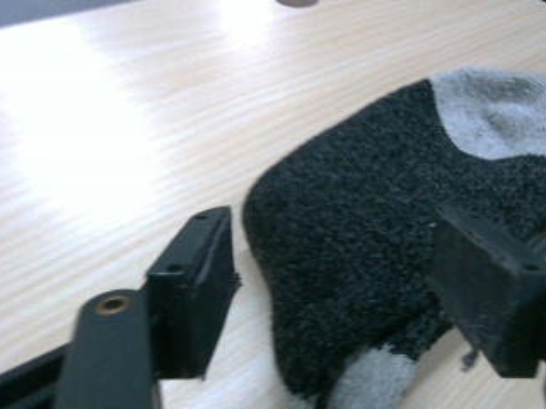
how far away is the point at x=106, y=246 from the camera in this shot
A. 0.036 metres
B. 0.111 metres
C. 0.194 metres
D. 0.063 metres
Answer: C
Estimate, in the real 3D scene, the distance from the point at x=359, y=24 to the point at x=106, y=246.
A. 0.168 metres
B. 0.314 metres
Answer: B
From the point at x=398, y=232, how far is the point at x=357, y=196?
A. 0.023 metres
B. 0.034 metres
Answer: A
